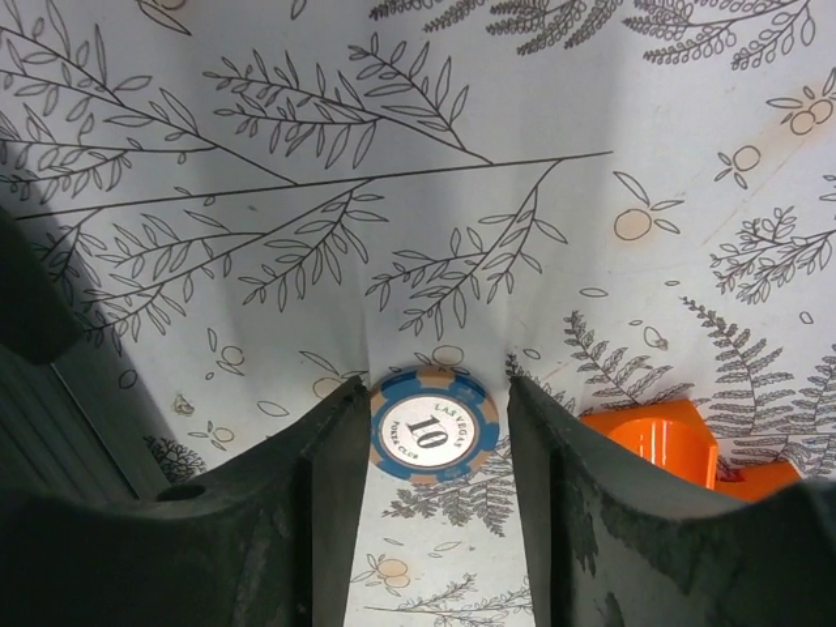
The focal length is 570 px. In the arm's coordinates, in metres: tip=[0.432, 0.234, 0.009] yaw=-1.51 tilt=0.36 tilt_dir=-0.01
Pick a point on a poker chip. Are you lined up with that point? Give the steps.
Poker chip: at (434, 412)
Where the gripper would land: (438, 383)
Offset right in the picture ≈ -0.002 m
Offset up in the picture ≈ -0.010 m
Picture right, in the arm's axes = (cos(yaw), sin(yaw)) = (cos(-1.51), sin(-1.51)) = (0.061, -0.998)
Picture up, in the arm's axes = (-sin(yaw), cos(yaw)) = (0.998, 0.061)
Move = offset right × picture right + offset up × picture up = -0.002 × (0.061, -0.998) + (-0.010) × (0.998, 0.061) = (-0.010, 0.001) m
New position = tip + move = (0.432, 0.234) + (-0.010, 0.001) = (0.422, 0.235) m
Length of the move = √((-0.010)² + 0.001²) = 0.010 m
Lined up (within 0.02 m)? 0.010 < 0.02, so yes
